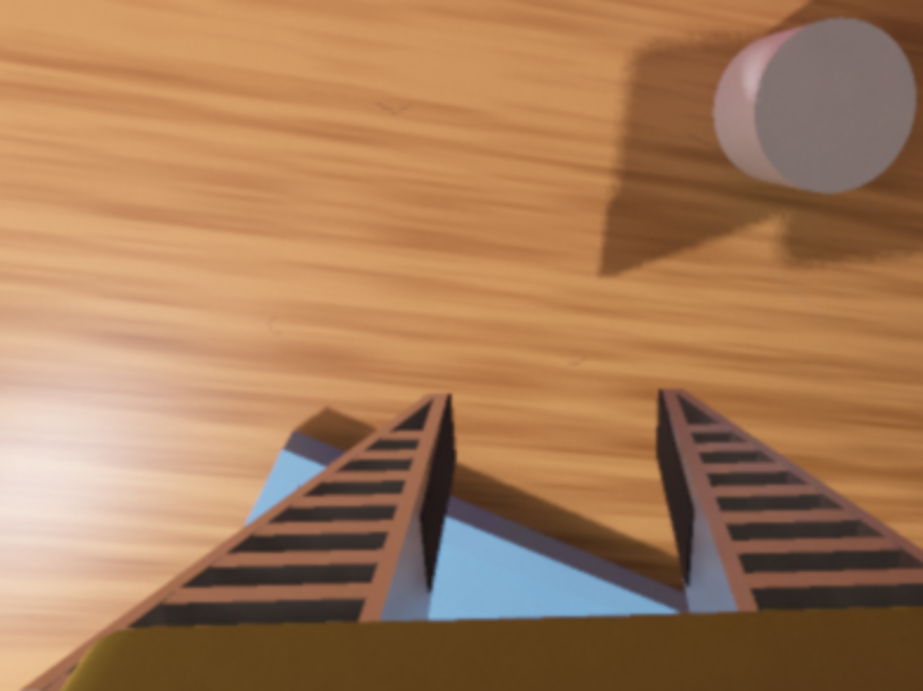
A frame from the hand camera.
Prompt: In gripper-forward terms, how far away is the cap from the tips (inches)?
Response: 1.4

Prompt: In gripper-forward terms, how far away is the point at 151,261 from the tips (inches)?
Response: 1.6

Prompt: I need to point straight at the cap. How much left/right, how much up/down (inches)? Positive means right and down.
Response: (+2.0, -1.9)

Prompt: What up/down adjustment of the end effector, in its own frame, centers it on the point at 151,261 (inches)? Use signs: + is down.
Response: -0.6

